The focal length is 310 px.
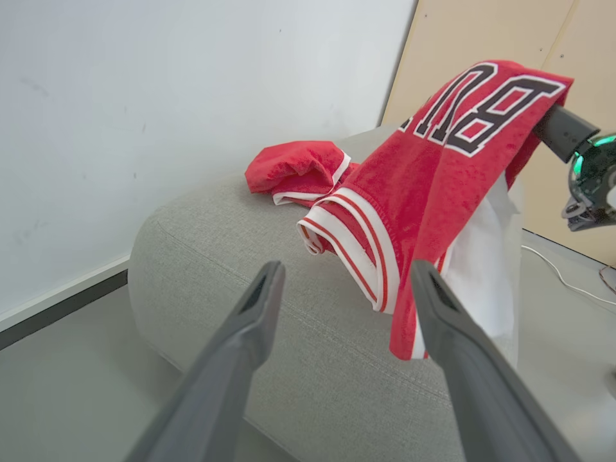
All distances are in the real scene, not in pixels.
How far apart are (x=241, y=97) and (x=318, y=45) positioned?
0.33m

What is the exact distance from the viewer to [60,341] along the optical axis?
2.061ft

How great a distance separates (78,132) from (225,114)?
328 millimetres

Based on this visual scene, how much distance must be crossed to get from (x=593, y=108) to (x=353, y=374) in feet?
3.90

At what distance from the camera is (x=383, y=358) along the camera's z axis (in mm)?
328

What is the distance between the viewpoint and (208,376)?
0.221ft

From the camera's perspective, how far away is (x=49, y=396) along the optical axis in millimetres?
541

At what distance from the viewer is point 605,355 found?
2.492ft

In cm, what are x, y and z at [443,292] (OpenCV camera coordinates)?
(3.8, 1.7, 8.3)

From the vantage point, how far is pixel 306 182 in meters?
0.47

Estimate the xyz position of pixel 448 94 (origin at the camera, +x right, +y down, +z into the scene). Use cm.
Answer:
(9.8, -9.6, 21.3)

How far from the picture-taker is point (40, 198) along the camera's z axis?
0.55 metres

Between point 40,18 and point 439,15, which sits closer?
point 40,18

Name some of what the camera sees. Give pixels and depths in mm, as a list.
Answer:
- jersey (435, 186): 196 mm
- seat (217, 269): 407 mm

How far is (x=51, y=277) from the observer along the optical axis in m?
0.62

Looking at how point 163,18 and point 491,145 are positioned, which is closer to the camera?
point 491,145

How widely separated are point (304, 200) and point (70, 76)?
0.41 metres
